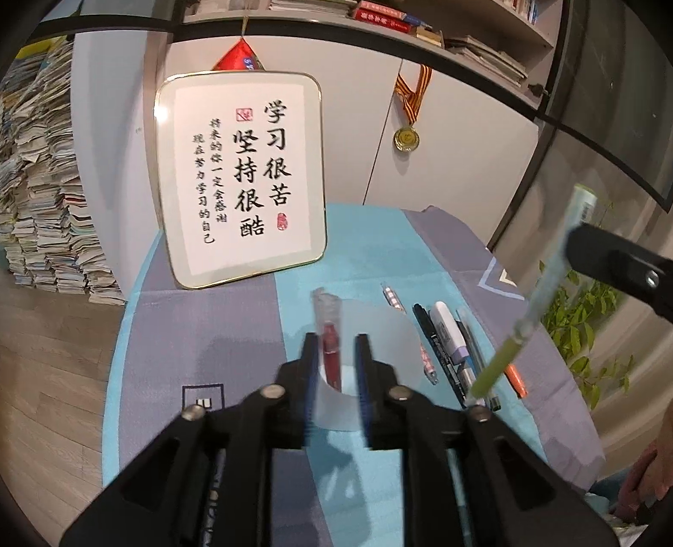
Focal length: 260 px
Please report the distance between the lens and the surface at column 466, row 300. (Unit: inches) 13.5
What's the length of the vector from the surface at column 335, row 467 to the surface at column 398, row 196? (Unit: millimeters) 667
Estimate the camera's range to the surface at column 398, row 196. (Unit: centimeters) 69.7
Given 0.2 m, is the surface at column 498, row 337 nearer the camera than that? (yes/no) No
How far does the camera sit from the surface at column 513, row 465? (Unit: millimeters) 42
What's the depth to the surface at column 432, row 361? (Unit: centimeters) 26.2
